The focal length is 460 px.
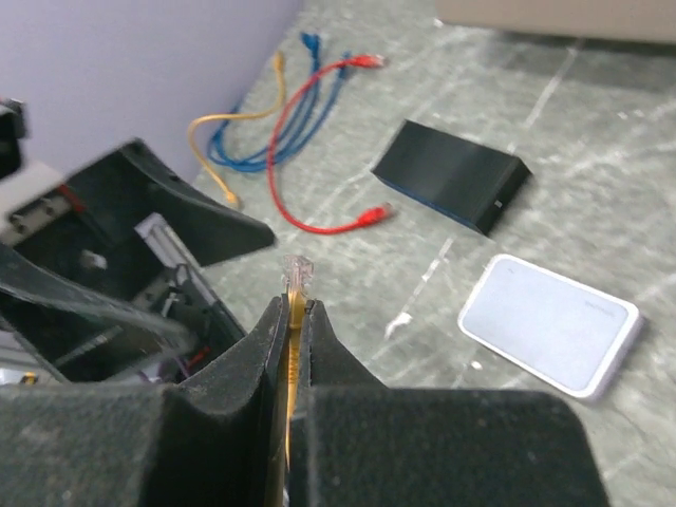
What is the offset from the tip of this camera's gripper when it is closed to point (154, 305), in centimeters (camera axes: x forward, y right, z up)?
(15.5, -11.1, -1.7)

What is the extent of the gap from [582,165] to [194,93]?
1.980 ft

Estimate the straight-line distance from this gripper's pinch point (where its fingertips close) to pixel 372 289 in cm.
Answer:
31.1

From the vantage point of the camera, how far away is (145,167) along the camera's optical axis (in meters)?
0.295

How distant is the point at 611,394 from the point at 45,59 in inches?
29.53

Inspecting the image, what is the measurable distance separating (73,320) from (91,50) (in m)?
0.566

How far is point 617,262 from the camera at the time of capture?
1.084 feet

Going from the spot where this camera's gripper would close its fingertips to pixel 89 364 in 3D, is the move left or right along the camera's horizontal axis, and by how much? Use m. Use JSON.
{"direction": "left", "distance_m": 0.117}

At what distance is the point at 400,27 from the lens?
57.7cm

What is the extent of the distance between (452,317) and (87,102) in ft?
1.997

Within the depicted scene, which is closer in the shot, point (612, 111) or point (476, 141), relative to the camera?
point (612, 111)

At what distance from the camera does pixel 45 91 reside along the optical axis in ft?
2.049

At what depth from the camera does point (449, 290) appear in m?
0.404

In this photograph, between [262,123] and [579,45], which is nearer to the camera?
[579,45]

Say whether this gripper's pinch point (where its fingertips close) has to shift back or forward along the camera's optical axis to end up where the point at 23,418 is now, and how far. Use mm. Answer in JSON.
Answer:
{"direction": "back", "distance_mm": 118}

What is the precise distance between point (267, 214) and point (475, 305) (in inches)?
13.11

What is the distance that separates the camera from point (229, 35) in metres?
0.739

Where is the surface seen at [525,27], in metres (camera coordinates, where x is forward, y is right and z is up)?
(0.372, 0.150, 0.181)

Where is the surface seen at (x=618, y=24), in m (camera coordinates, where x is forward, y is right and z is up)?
(0.315, 0.189, 0.155)

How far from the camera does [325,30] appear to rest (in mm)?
689

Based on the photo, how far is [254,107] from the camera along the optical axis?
29.19 inches

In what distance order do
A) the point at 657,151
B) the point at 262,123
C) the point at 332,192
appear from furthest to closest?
1. the point at 262,123
2. the point at 332,192
3. the point at 657,151

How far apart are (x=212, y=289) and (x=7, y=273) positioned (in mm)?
427

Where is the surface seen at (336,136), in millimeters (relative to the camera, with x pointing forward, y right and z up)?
(579, -3, 148)

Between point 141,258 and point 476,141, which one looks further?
point 476,141

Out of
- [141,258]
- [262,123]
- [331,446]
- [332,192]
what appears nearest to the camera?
[331,446]

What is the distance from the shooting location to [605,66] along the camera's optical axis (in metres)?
0.390
